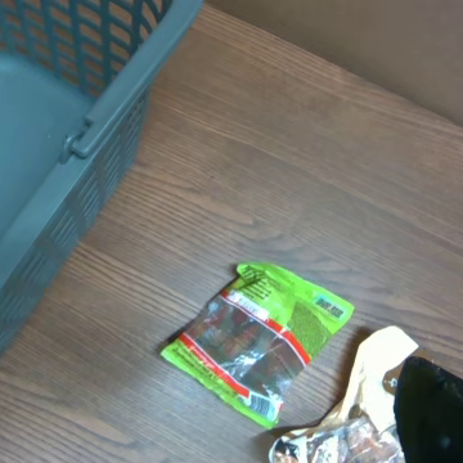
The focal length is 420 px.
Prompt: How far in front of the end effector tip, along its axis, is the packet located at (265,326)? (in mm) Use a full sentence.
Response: For the fingertips to be even with the packet located at (265,326), the arm must advance 281 mm.

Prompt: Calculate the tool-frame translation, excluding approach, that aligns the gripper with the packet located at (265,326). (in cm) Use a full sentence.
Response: The alignment correction needed for the packet located at (265,326) in the gripper's own frame is 10 cm to the right and 21 cm down.

